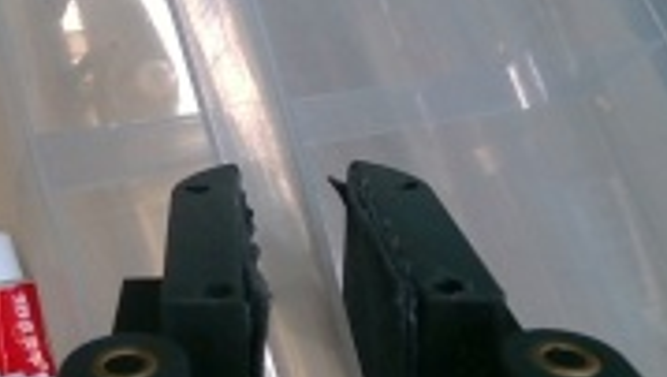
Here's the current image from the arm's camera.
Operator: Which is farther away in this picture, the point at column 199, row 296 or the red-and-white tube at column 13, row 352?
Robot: The red-and-white tube at column 13, row 352 is further away.
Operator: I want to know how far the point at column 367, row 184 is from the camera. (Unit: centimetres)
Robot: Looks like 10.6 centimetres.
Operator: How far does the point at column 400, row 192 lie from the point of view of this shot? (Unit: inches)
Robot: 4.1 inches or so.
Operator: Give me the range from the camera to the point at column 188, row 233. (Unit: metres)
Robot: I'd say 0.091 metres.
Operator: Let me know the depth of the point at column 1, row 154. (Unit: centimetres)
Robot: The camera is 26.7 centimetres from the point at column 1, row 154.
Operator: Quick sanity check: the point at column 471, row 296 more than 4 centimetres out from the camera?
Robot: Yes.
